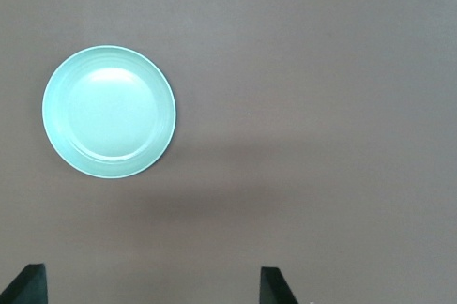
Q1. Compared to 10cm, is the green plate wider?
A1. yes

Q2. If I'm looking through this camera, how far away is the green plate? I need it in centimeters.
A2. 56.0cm

